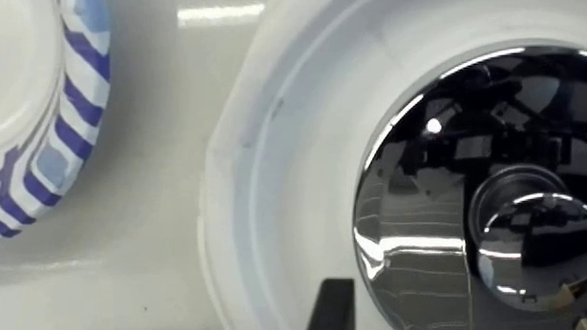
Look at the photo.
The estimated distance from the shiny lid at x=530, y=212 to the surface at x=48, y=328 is 19.3 centimeters.
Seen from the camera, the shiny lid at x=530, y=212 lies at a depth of 24.0 centimeters.
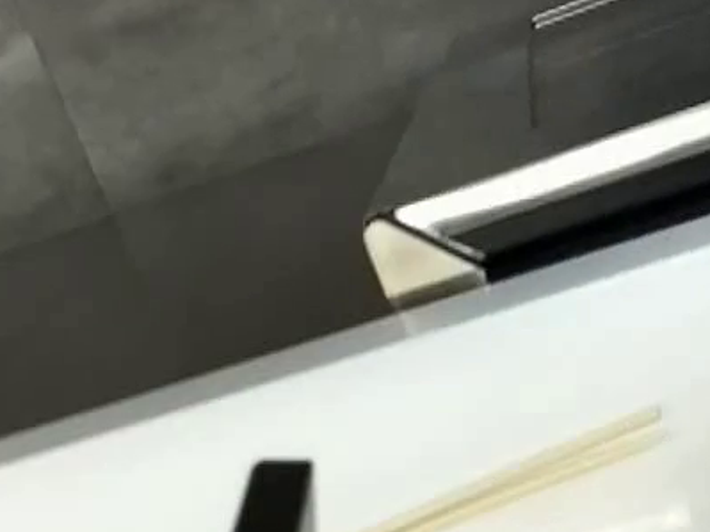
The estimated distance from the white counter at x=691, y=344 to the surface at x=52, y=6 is 98.8 centimeters.
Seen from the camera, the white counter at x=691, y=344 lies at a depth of 50.2 centimeters.
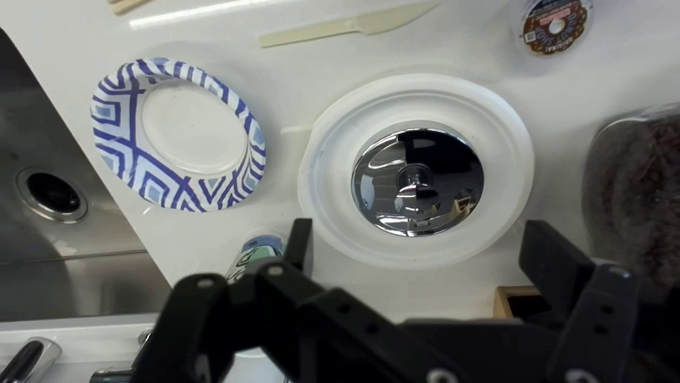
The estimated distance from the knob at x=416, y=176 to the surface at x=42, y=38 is 35.7 centimeters.
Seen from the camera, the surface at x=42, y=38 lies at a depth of 34.2 centimeters.
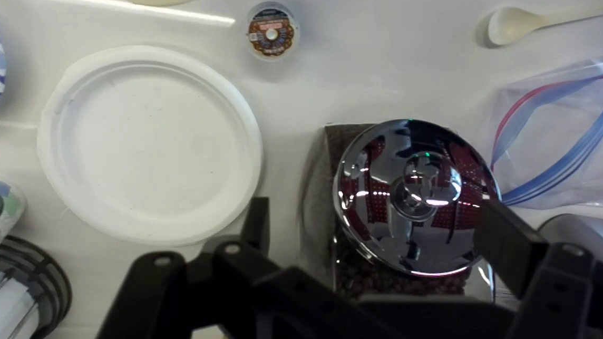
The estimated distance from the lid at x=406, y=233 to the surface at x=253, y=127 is 19.5 centimeters.
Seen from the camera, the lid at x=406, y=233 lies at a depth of 28.4 centimeters.
